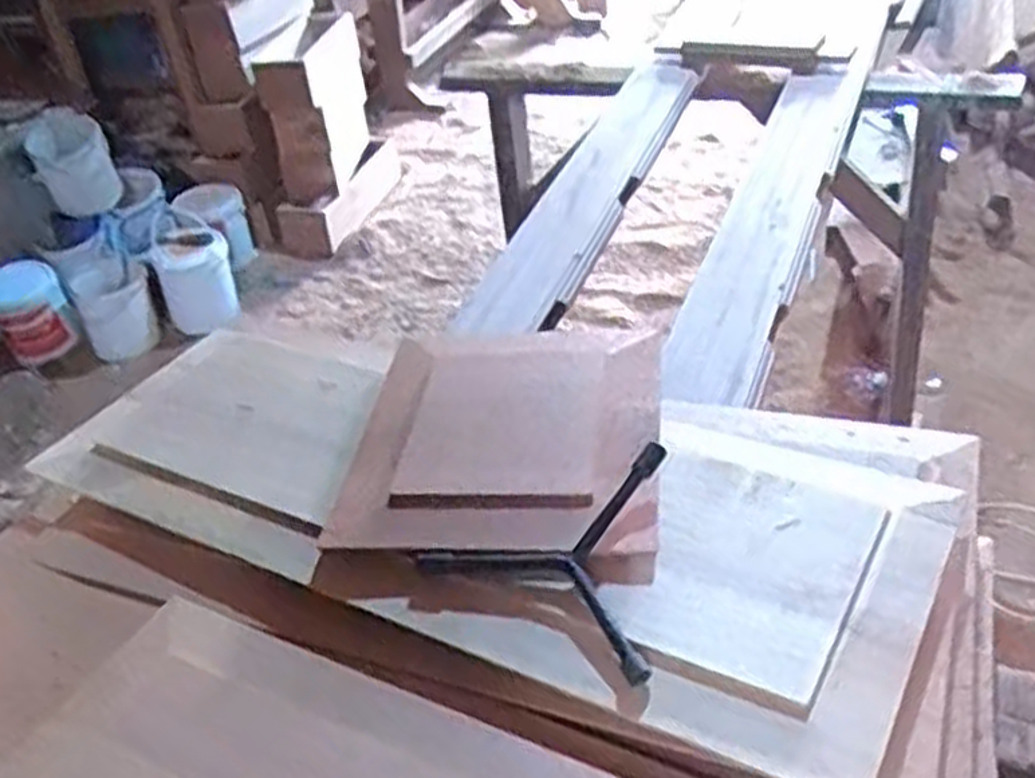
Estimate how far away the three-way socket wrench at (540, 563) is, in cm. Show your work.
Opposite edges: (415, 557), (665, 448)
Real span parallel to the image plane ≈ 16.3 cm
Span in pixels = √((665 − 415)² + (557 − 448)²) = 273 px
Focal length ≈ 1010 px
Depth = focal length × real span ÷ span in pixels = 1010 × 16.3 ÷ 273 = 60.3 cm
